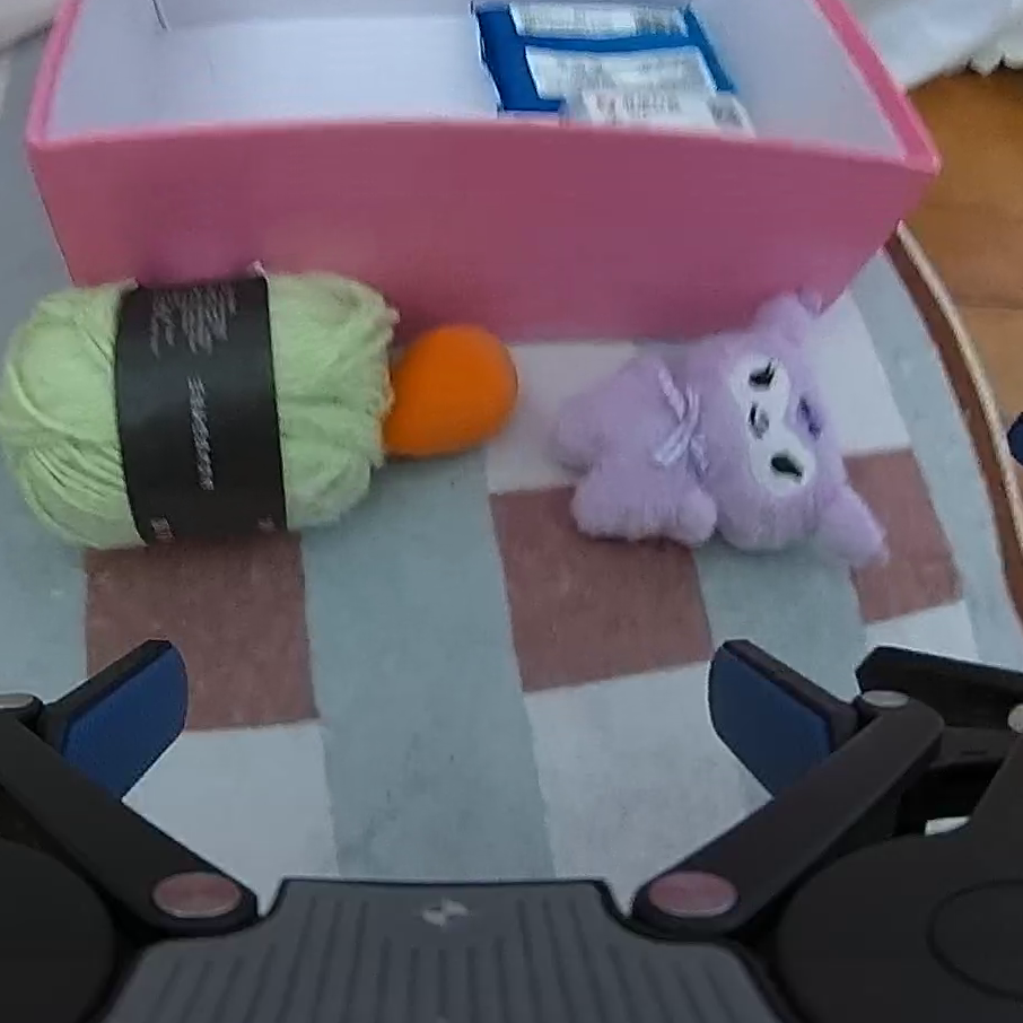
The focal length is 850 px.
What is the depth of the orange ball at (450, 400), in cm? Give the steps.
Physical size ≈ 4.0 cm
Opposite edges: (450, 326), (450, 453)
Size in pixels = 453 − 326 = 127 px
Distance from the camera = focal length × physical size / size in pixels = 850 × 4.0 / 127 = 26.8 cm
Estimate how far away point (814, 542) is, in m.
0.290
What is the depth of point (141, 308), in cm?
21.6
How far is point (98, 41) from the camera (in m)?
0.254
